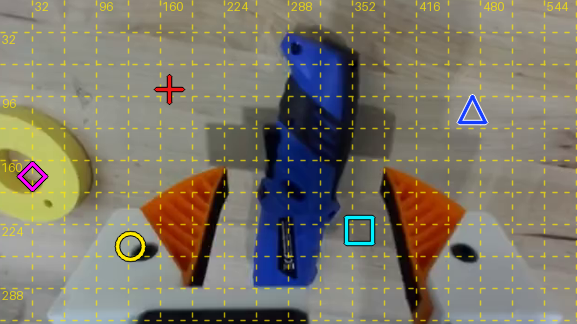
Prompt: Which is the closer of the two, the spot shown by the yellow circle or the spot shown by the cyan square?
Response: the spot shown by the yellow circle

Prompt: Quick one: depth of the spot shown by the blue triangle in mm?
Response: 218 mm

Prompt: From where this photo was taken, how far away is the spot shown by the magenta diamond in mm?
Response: 264 mm

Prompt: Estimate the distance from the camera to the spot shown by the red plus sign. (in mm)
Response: 226 mm

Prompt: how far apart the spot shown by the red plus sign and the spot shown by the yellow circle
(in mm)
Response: 135 mm

